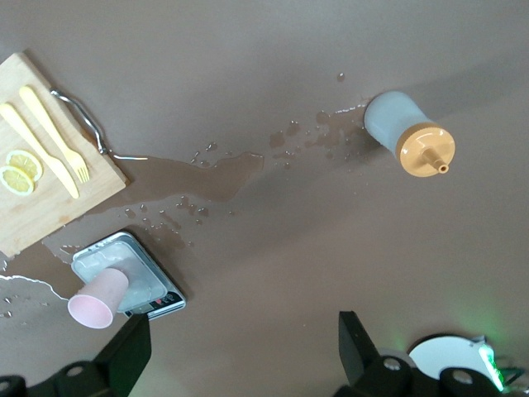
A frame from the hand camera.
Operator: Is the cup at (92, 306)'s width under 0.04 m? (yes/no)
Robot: No
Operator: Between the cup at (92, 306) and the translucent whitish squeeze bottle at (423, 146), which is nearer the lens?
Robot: Looking at the translucent whitish squeeze bottle at (423, 146) and the cup at (92, 306), the camera sits closer to the translucent whitish squeeze bottle.
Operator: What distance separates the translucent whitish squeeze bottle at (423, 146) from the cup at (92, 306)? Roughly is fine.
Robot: Straight-line distance, the translucent whitish squeeze bottle at (423, 146) to the cup at (92, 306): 0.54 m.
